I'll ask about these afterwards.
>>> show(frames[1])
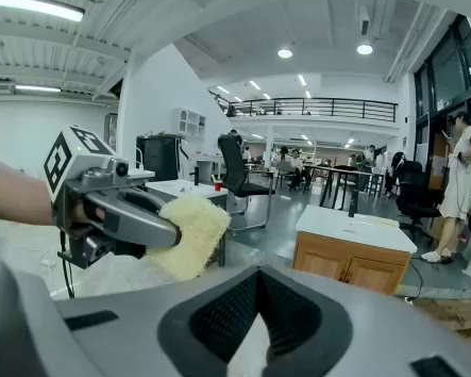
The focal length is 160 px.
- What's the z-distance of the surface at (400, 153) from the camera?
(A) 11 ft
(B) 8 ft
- A
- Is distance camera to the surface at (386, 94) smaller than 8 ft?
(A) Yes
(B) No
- B
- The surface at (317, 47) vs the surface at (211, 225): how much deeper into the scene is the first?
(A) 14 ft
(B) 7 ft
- A
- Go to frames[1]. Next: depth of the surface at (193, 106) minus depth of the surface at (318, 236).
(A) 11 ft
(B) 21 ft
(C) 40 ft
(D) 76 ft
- A
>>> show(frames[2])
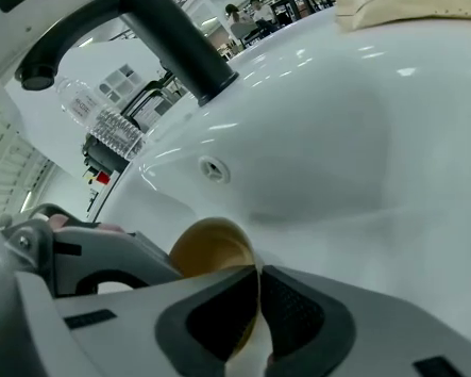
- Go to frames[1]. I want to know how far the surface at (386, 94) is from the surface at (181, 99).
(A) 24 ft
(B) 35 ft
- A
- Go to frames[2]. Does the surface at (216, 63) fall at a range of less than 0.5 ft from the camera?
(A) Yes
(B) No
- A
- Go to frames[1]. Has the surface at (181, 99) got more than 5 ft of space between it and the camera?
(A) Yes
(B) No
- A
